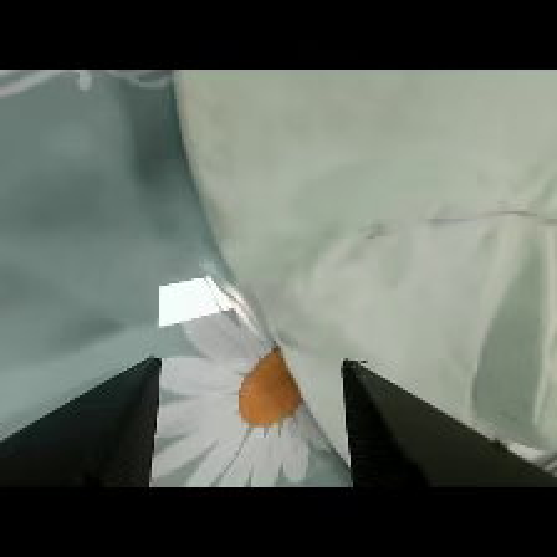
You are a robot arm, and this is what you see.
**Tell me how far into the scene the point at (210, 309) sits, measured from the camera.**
192 millimeters.

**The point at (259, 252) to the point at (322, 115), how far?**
47 millimeters.

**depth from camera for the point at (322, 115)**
185 millimeters.

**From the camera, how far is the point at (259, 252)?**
193 millimeters.

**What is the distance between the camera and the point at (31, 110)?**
135 millimeters.

